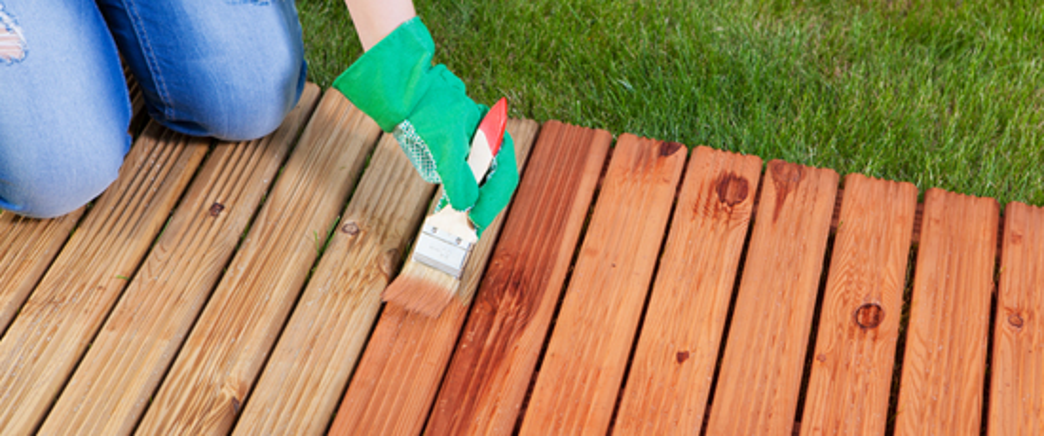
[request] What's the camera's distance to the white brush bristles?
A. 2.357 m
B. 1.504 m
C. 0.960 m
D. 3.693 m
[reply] C
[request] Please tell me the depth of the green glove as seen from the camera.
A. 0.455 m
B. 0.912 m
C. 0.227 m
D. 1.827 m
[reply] B
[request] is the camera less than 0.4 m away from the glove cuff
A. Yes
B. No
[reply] B
